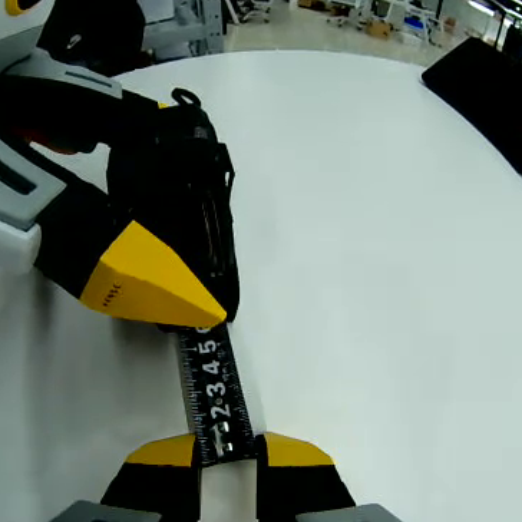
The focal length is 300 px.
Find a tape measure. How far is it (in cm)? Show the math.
Position in the image: (212, 389)
Edge pixels: (186, 402), (240, 388)
Span in the image = √((240 − 186)² + (402 − 388)²) = 56 px
Physical span ≈ 2.2 cm
Depth = focal length × physical span / span in the image = 300 × 2.2 / 56 = 11.8 cm
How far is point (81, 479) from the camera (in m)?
0.119
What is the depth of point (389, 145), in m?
0.224
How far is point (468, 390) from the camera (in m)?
0.126
